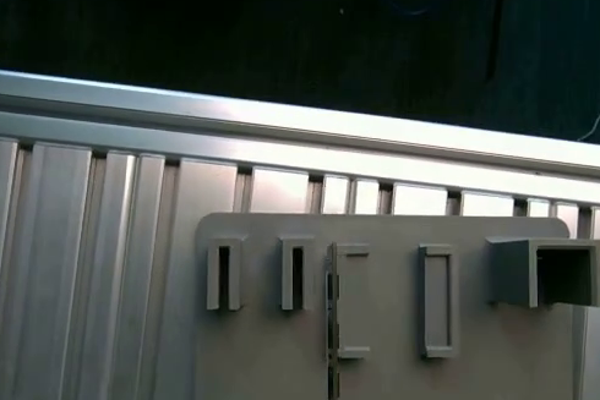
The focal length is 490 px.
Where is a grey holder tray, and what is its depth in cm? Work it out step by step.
Position in the image: (458, 373)
Edges: (195, 356), (571, 361)
Span in the image = sqrt((571 - 195)^2 + (361 - 356)^2) = 376 px
Physical span ≈ 20.7 cm
Distance from the camera = focal length * physical span / span in the image = 490 * 20.7 / 376 = 27.0 cm
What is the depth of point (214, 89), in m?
1.094
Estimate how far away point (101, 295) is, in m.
0.257
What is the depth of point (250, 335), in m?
0.257
